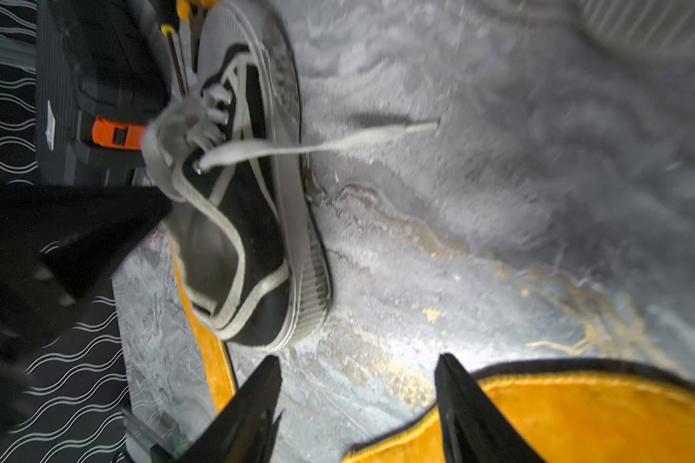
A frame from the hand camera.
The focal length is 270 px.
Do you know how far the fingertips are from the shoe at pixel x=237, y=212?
11.6 centimetres.

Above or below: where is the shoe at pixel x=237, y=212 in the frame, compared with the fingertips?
Above.

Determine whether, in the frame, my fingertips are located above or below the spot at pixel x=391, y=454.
Above.

